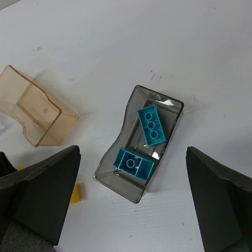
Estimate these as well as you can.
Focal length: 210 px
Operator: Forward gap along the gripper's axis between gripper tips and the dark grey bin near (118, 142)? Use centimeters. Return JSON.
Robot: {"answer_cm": 11.4}
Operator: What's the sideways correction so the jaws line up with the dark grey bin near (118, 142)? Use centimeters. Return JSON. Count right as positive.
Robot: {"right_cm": -3.1}
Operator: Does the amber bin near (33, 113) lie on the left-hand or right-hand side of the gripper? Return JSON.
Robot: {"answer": "left"}
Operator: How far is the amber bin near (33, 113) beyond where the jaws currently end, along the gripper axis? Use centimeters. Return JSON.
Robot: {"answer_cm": 21.7}
